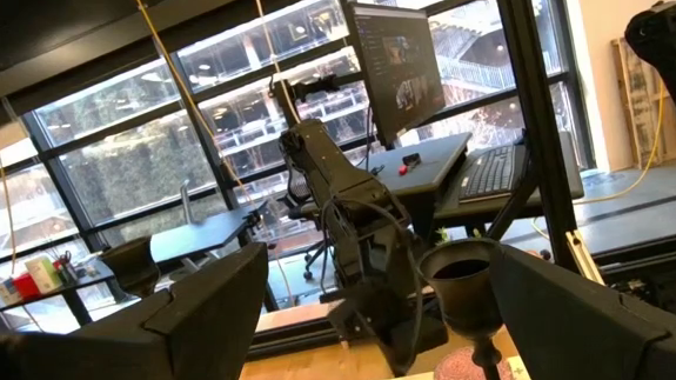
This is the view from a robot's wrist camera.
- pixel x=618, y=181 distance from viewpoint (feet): 9
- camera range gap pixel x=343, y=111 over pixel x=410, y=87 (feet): 7
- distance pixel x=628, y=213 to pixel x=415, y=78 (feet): 7
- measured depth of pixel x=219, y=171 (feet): 11
